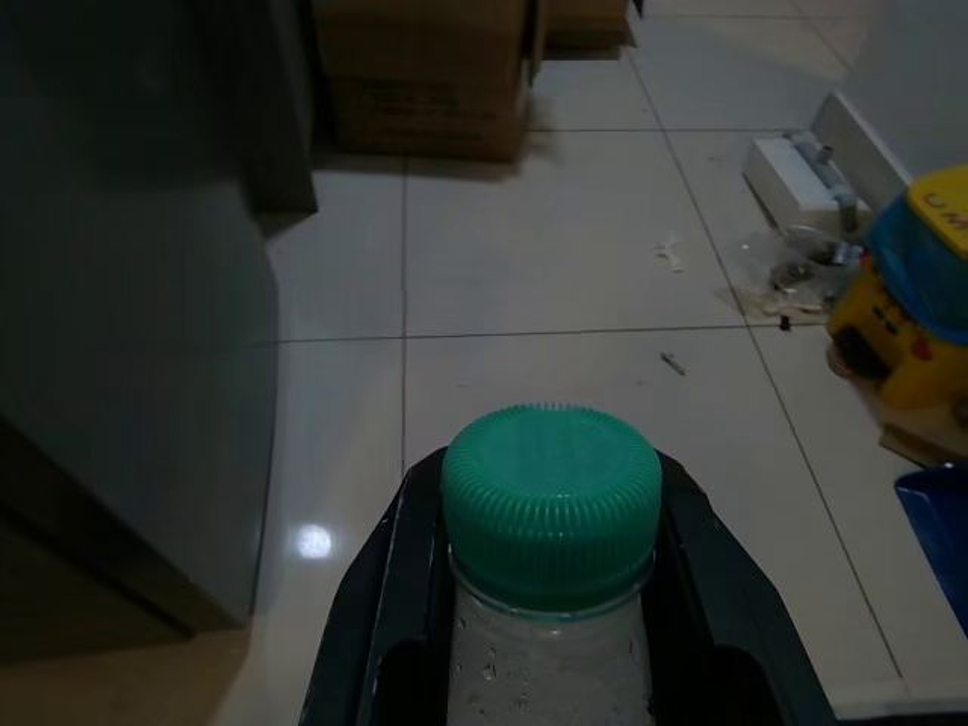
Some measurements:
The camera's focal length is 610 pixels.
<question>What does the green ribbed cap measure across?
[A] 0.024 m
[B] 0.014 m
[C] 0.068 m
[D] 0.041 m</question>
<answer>[A] 0.024 m</answer>
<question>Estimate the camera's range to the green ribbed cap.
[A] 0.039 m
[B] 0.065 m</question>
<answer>[B] 0.065 m</answer>
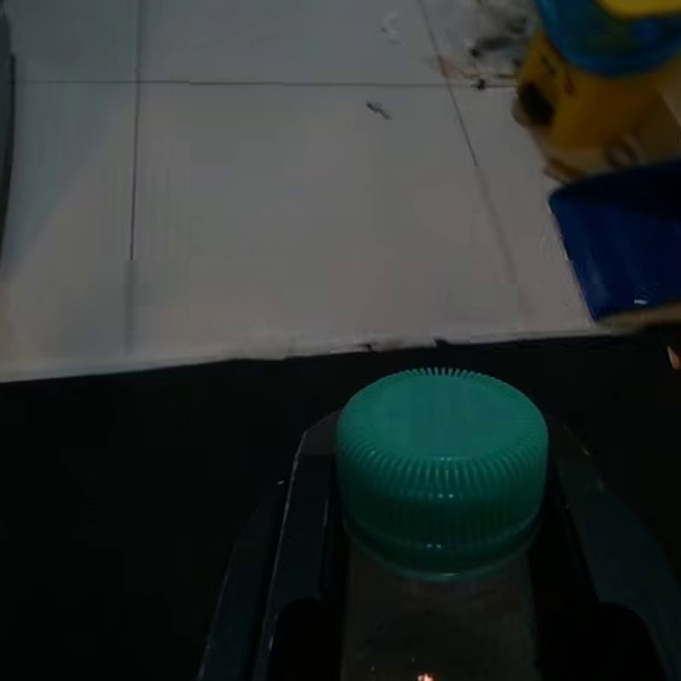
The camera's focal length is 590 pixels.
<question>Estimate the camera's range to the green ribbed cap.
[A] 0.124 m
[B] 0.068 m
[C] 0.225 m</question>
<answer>[B] 0.068 m</answer>
